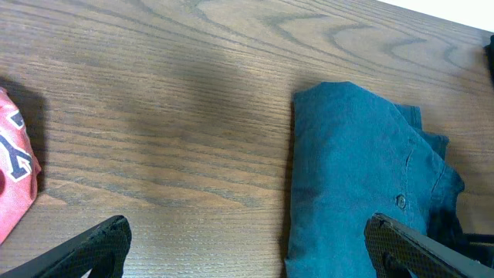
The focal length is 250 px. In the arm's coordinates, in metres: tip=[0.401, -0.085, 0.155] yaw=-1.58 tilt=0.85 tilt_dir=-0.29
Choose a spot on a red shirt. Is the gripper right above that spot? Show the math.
Red shirt: pixel (15, 177)
Spot straight below the gripper: (196, 228)
Gap right in the picture ≈ -0.141 m
Gap up in the picture ≈ 0.034 m
Picture right, in the arm's axes = (cos(yaw), sin(yaw)) = (cos(-1.58), sin(-1.58)) = (-0.009, -1.000)
Picture up, in the arm's axes = (-sin(yaw), cos(yaw)) = (1.000, -0.009)
Move = gap right * picture right + gap up * picture up = -0.141 * (-0.009, -1.000) + 0.034 * (1.000, -0.009) = (0.035, 0.141) m
Target = tip + move = (0.401, -0.085) + (0.035, 0.141) = (0.436, 0.056) m
Distance to move = sqrt(0.035^2 + 0.141^2) = 0.145 m
Lined up (within 0.02 m)? 0.145 >= 0.02, so no
